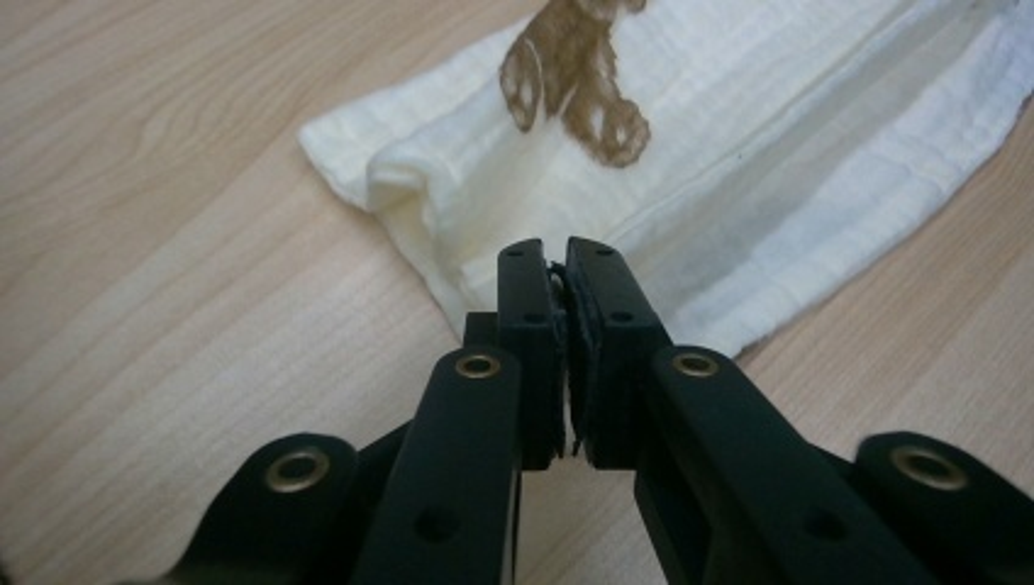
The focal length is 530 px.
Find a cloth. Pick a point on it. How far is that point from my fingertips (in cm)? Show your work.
Where the fingertips would meet: pixel (564, 302), depth ≈ 11.2 cm
Cloth: pixel (757, 147), depth ≈ 15.7 cm
Ahead = object depth - fingertip depth = 15.7 - 11.2 = 4.5 cm
Right of the fingertips ≈ 6.2 cm
Down from the fingertips ≈ -4.5 cm
Distance = √(ahead² + right² + down²) = √(4.5² + 6.2² + (-4.5)²) = 8.9 cm
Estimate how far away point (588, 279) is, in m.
0.092
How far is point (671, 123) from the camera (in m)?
0.161
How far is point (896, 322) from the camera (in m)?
0.138
